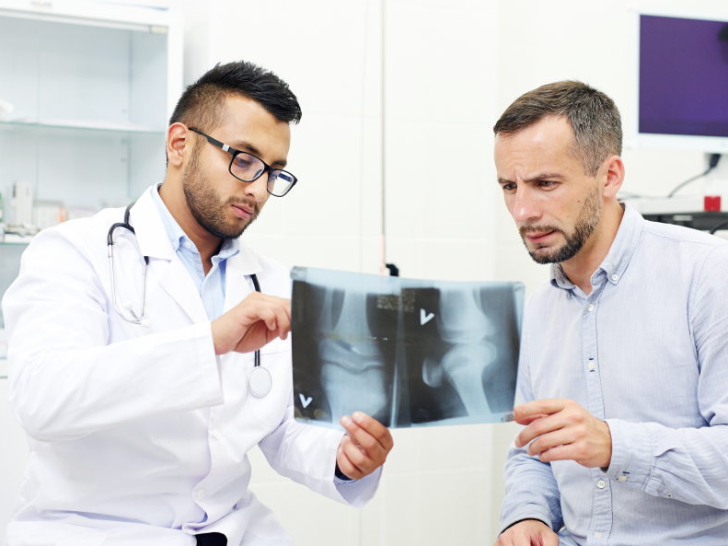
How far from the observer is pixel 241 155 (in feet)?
4.65

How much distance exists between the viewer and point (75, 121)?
237cm

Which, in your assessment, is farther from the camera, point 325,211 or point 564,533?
point 325,211

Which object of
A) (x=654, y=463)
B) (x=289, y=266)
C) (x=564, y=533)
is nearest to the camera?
(x=654, y=463)

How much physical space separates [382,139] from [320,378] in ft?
4.63

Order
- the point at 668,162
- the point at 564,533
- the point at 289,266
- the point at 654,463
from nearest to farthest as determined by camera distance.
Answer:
the point at 654,463 < the point at 564,533 < the point at 289,266 < the point at 668,162

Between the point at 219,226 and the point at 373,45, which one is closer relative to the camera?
the point at 219,226

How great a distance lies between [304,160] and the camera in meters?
2.25

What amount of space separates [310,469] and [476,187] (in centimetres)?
131

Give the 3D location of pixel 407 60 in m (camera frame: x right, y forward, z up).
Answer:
(0.13, 2.36, 0.66)

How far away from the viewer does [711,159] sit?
231cm

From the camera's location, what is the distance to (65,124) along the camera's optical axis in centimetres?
235

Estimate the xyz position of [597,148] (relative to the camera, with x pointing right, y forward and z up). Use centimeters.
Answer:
(40, 130, 21)

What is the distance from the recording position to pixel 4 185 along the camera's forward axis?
2451 mm

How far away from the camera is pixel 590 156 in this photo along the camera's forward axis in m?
1.29

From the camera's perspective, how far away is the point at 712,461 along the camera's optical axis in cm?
110

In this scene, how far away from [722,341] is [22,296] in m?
1.11

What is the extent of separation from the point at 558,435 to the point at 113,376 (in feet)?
2.06

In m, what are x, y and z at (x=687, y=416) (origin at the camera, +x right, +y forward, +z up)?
(0.53, 1.23, -0.23)

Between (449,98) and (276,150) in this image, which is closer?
(276,150)

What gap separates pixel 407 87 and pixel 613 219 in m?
1.17

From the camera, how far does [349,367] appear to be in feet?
3.42

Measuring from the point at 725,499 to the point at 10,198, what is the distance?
218cm
